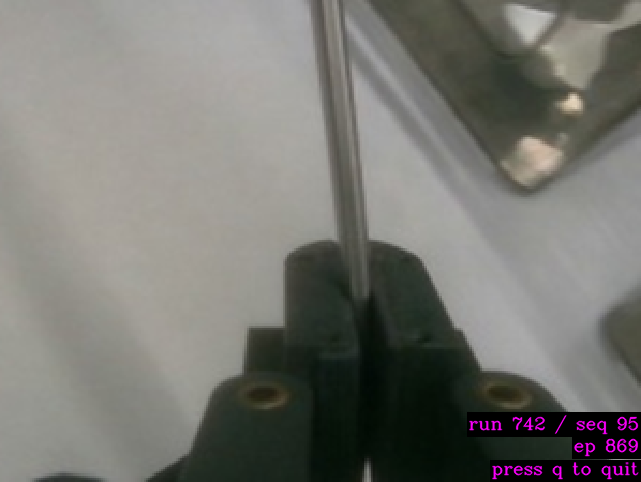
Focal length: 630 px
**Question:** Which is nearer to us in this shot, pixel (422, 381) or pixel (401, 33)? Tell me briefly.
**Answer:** Pixel (422, 381) is nearer.

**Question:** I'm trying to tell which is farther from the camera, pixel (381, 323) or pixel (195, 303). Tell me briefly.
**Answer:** Pixel (195, 303) is further.

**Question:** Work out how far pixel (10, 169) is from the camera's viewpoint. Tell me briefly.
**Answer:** About 164 millimeters from the camera.

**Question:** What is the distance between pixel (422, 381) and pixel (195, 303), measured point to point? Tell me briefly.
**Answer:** Looks like 102 millimeters.

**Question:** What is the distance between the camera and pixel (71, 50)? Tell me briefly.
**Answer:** The depth is 187 millimeters.

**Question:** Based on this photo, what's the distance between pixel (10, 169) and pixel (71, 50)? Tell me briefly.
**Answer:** approx 46 millimeters

